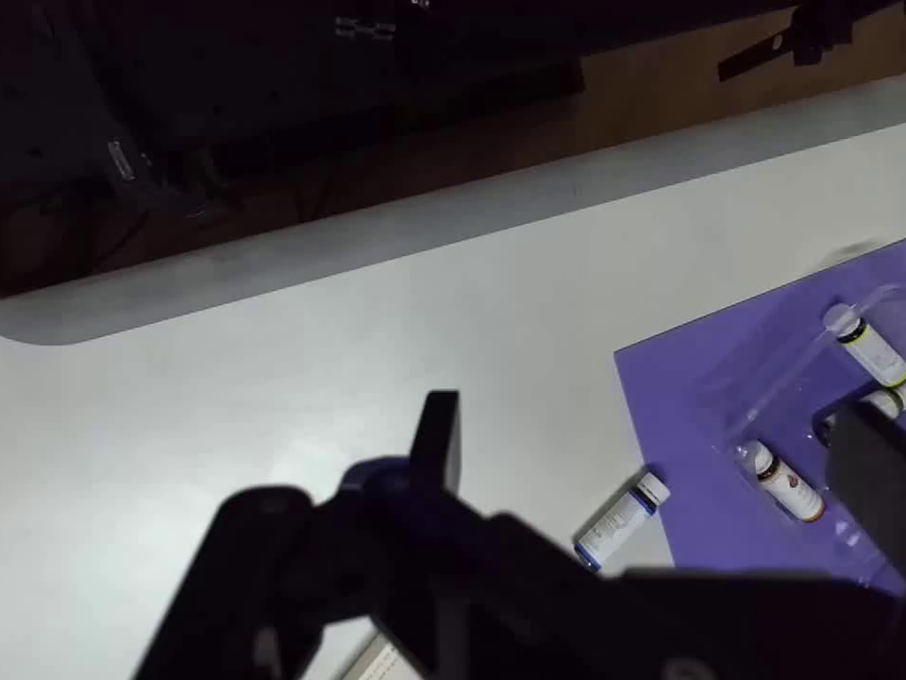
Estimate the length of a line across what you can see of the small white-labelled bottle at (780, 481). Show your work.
Physical span: about 8.3 cm
Endpoints: (742, 445), (819, 517)
Apparent span = sqrt((819 - 742)^2 + (517 - 445)^2) = 105 px
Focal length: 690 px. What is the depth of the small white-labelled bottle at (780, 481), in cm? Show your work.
Depth = focal length * physical span / apparent span = 690 * 8.3 / 105 = 54.5 cm
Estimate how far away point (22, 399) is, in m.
0.400
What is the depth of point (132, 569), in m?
0.429
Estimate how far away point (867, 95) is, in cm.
52.2
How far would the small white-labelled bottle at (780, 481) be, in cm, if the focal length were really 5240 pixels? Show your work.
Depth = focal length * physical span / apparent span = 5240 * 8.3 / 105 = 414.2 cm
